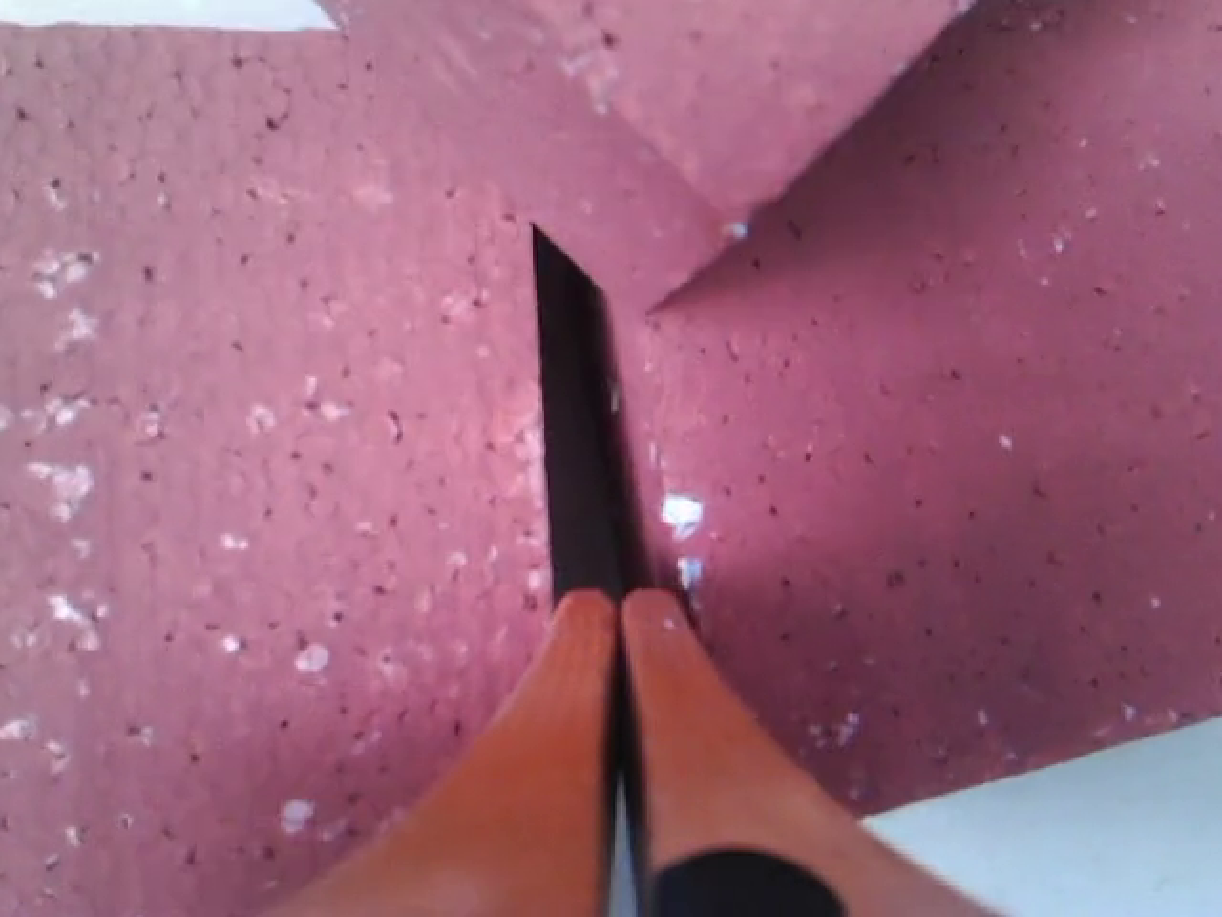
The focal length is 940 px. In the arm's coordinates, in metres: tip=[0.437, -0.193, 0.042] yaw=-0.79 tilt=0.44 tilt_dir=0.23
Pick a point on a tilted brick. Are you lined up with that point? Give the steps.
Tilted brick: at (728, 79)
Spot straight below the gripper: (617, 662)
Offset right in the image: about 0.000 m
Offset up in the image: about 0.061 m
Image right, in the arm's axes = (cos(yaw), sin(yaw)) = (cos(-0.79), sin(-0.79)) = (0.704, -0.710)
Image up, in the arm's axes = (-sin(yaw), cos(yaw)) = (0.710, 0.704)
Move = offset right * image right + offset up * image up = 0.000 * (0.704, -0.710) + 0.061 * (0.710, 0.704) = (0.043, 0.043) m
New position = tip + move = (0.437, -0.193) + (0.043, 0.043) = (0.480, -0.150) m
Distance to move = sqrt(0.043^2 + 0.043^2) = 0.061 m
Lined up (within 0.02 m)? 0.061 >= 0.02, so no
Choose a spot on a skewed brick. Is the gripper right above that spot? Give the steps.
Skewed brick: at (249, 476)
Spot straight below the gripper: (617, 662)
Offset right in the image: about -0.045 m
Offset up in the image: about 0.024 m
Image right, in the arm's axes = (cos(yaw), sin(yaw)) = (cos(-0.79), sin(-0.79)) = (0.704, -0.710)
Image up, in the arm's axes = (-sin(yaw), cos(yaw)) = (0.710, 0.704)
Move = offset right * image right + offset up * image up = -0.045 * (0.704, -0.710) + 0.024 * (0.710, 0.704) = (-0.015, 0.049) m
New position = tip + move = (0.437, -0.193) + (-0.015, 0.049) = (0.422, -0.144) m
Distance to move = sqrt((-0.015)^2 + 0.049^2) = 0.051 m
Lined up (within 0.02 m)? 0.051 >= 0.02, so no
